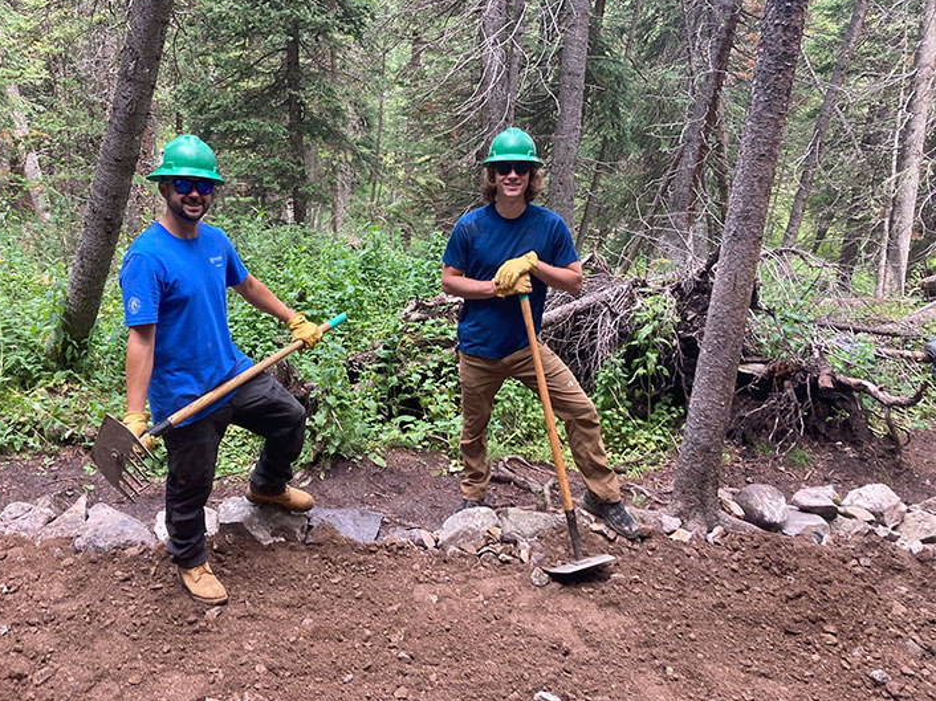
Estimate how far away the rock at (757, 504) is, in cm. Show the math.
Edge pixels: (733, 499), (785, 499)
Real size ≈ 31.3 cm
Apparent size = 785 − 733 = 52 px
Focal length ≈ 580 px
Depth = focal length × real size / apparent size = 580 × 31.3 / 52 = 349.1 cm
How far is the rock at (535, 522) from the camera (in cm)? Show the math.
Edge pixels: (499, 525), (563, 522)
Real size ≈ 37.4 cm
Apparent size = √((563 − 499)² + (525 − 522)²) = 64 px
Depth = focal length × real size / apparent size = 580 × 37.4 / 64 = 338.9 cm
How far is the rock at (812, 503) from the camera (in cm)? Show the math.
Edge pixels: (790, 502), (839, 502)
Real size ≈ 31.2 cm
Apparent size = 839 − 790 = 49 px
Depth = focal length × real size / apparent size = 580 × 31.2 / 49 = 369.3 cm
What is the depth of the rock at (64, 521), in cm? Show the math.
Edge pixels: (38, 540), (87, 499)
Real size ≈ 36.6 cm
Apparent size = √((87 − 38)² + (540 − 499)²) = 64 px
Depth = focal length × real size / apparent size = 580 × 36.6 / 64 = 331.7 cm
